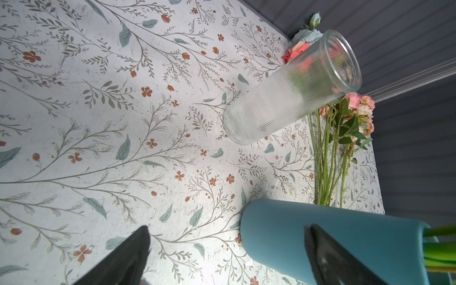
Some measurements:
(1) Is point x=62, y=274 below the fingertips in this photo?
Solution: yes
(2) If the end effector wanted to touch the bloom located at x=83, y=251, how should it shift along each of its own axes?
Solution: left by 16.4 cm / down by 9.8 cm / forward by 5.1 cm
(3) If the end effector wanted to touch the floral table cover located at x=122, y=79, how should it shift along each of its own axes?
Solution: left by 15.6 cm / up by 5.9 cm / forward by 19.6 cm
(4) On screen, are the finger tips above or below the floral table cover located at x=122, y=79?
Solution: below
